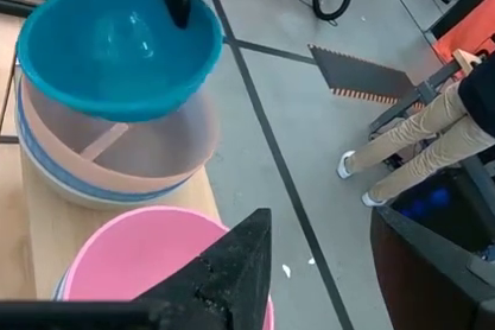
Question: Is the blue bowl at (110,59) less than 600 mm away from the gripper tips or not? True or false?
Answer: True

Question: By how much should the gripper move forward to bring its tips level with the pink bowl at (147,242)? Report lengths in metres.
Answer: 0.168 m

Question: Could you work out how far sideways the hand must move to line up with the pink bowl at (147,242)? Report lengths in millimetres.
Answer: 122 mm to the left

